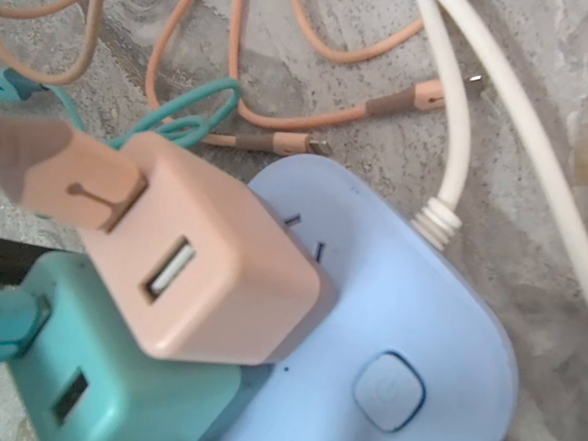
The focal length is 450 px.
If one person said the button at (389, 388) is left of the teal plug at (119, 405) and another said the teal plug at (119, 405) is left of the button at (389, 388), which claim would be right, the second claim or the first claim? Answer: The second claim.
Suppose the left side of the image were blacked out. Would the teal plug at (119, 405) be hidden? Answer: Yes.
